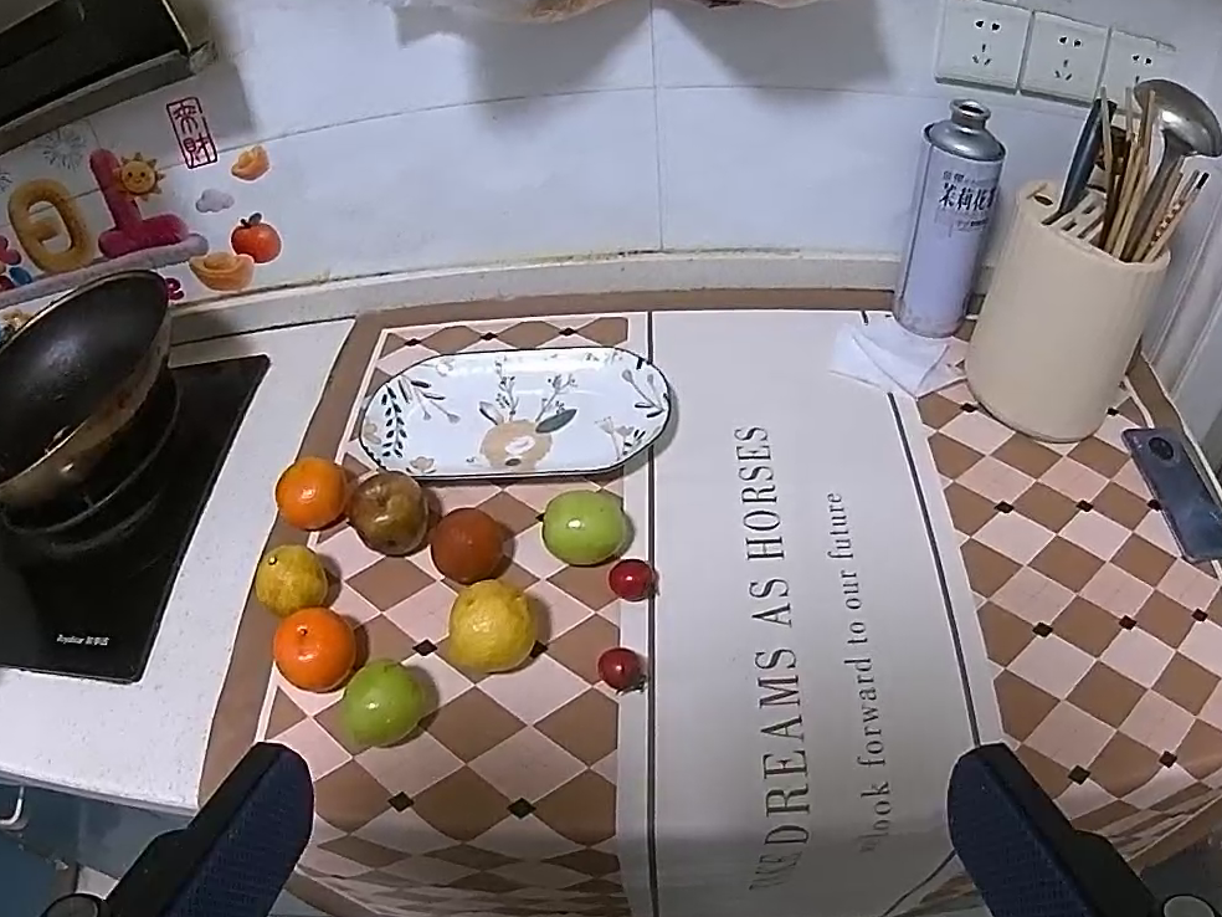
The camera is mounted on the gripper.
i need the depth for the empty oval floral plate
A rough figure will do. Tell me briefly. Maybe 70cm.
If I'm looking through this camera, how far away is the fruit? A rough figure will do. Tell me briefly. It's roughly 48cm from the lens.
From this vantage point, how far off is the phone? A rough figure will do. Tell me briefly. Somewhere near 59cm.
